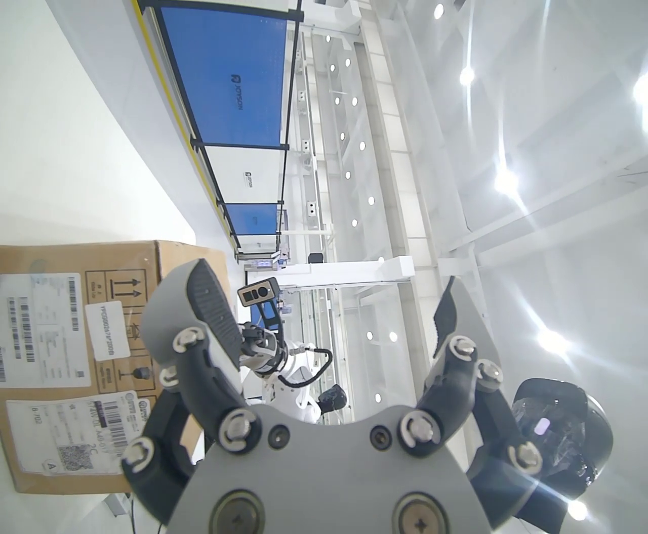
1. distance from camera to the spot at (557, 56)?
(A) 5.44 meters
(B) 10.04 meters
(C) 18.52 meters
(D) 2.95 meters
D
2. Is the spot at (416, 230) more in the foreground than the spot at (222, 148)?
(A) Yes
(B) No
B
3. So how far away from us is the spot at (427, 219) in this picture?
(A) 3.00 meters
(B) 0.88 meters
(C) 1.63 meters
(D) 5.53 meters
D
